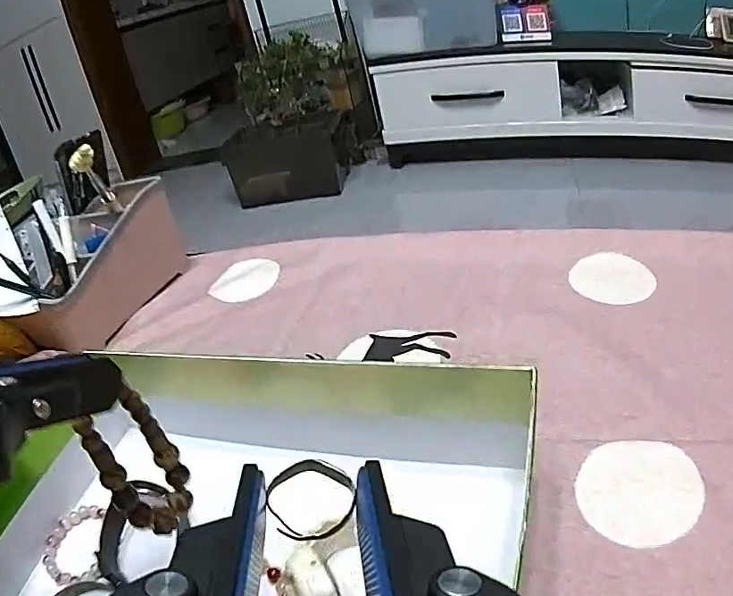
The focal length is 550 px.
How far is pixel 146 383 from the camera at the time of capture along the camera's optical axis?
322mm

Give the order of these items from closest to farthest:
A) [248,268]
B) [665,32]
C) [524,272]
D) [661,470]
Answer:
1. [661,470]
2. [524,272]
3. [248,268]
4. [665,32]

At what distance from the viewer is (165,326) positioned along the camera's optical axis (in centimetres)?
47.1

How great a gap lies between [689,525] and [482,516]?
111 mm

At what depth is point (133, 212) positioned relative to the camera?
48.4 cm

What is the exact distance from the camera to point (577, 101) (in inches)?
64.11

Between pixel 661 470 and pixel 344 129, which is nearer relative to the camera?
pixel 661 470

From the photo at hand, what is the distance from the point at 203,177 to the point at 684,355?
2.318 meters

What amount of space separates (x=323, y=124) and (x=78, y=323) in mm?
1438

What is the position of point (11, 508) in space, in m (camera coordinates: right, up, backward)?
(-0.205, -0.120, -0.253)

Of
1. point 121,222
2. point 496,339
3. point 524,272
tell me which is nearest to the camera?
point 496,339

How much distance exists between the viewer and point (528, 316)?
0.392 metres

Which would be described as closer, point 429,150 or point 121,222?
point 121,222

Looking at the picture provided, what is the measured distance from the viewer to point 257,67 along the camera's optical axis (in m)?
1.864

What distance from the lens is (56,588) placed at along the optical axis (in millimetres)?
249

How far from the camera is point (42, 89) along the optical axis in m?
2.362

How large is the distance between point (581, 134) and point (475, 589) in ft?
5.943

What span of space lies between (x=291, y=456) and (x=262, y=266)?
0.251m

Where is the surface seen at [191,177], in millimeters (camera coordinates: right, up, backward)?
(-795, 566, -2406)

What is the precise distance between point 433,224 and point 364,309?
1129mm

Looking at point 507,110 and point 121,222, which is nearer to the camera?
point 121,222

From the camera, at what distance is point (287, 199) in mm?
1858

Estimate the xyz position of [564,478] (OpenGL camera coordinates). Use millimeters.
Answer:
(108, -94, -270)
